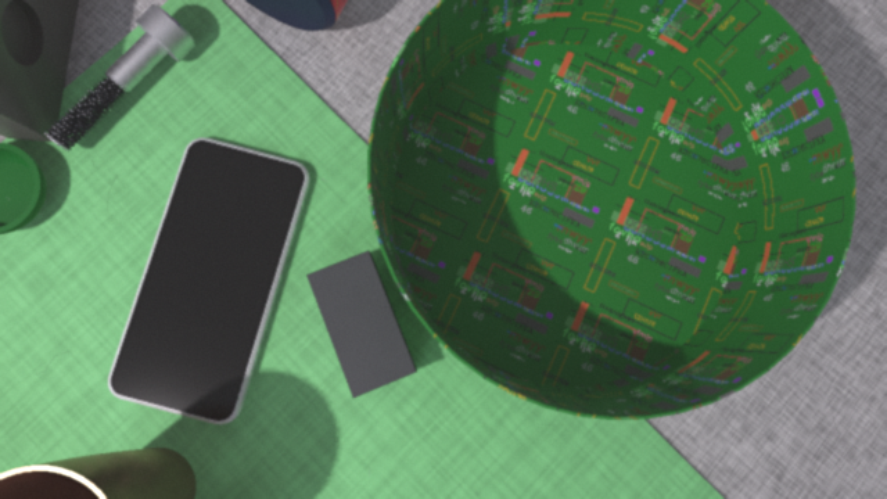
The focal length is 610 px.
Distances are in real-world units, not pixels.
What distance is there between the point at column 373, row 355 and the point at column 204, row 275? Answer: 0.11 m
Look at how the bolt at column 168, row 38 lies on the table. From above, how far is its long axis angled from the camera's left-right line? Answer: 50 degrees
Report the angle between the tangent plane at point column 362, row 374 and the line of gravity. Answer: 90 degrees
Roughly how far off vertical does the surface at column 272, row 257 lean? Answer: 90 degrees
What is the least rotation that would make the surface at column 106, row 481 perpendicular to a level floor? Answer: 4 degrees
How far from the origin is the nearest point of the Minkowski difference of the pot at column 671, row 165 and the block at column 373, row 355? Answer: 0.01 m
